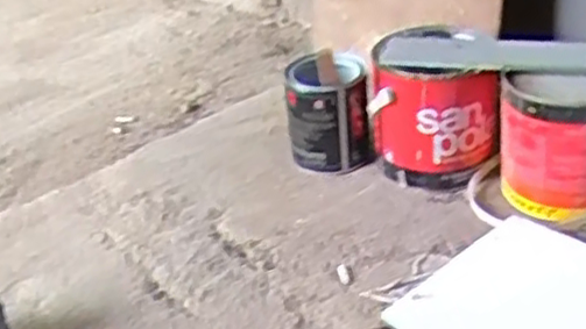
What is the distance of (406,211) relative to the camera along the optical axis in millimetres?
994

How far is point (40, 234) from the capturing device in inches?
38.73

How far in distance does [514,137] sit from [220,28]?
0.974 m

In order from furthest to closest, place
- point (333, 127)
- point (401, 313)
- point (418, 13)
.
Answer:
1. point (418, 13)
2. point (333, 127)
3. point (401, 313)

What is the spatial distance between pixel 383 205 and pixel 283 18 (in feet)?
3.036

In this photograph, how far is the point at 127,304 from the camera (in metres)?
0.875

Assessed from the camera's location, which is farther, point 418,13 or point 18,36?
point 18,36

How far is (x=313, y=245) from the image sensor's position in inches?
37.20

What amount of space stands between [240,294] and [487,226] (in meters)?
0.295

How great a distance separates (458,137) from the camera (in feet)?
3.274

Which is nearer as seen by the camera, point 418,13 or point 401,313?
point 401,313

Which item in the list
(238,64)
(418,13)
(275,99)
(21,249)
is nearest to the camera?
(21,249)

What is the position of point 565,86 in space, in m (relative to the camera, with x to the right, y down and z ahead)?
(0.302, -0.086, 0.912)

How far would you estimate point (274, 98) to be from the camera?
134.8 cm

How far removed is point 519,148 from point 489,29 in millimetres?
243

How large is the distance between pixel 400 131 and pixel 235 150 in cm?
26.8

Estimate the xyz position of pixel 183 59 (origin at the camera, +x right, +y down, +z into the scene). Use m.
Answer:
(-0.215, -0.206, 1.599)

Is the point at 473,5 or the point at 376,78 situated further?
the point at 473,5

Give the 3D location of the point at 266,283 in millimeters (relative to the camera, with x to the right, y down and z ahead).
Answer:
(-30, 131, 891)

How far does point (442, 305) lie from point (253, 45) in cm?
98.5

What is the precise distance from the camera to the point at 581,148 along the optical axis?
2.912ft

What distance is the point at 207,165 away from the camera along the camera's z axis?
1112 mm

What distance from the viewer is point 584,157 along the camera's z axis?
2.926ft
